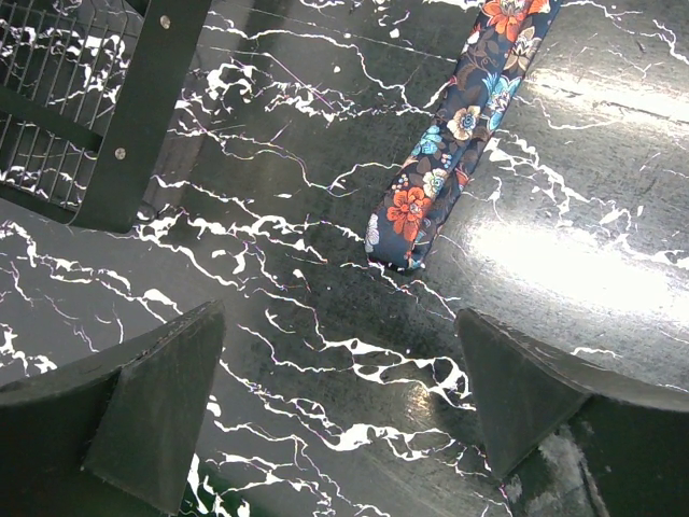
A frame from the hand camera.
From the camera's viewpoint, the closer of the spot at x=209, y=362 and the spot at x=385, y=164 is the spot at x=209, y=362.
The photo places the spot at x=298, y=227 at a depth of 31.1 centimeters.
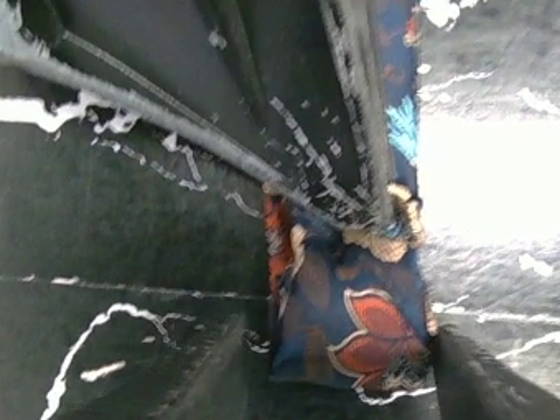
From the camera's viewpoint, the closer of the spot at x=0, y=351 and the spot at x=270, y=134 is the spot at x=270, y=134.
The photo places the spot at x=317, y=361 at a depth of 15.7 centimeters.
